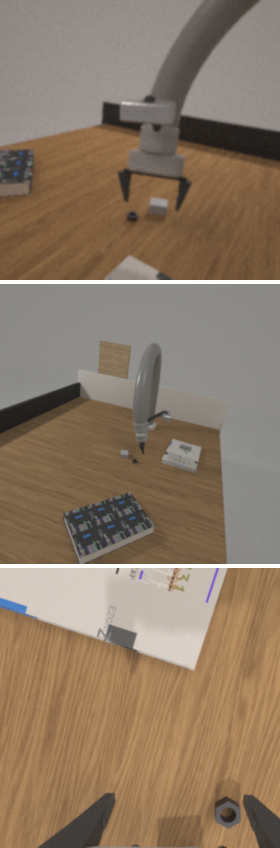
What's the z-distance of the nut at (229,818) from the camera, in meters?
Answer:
About 0.191 m.
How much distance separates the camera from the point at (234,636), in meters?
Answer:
About 0.187 m.
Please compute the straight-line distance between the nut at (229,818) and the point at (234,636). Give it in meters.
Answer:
About 0.145 m.
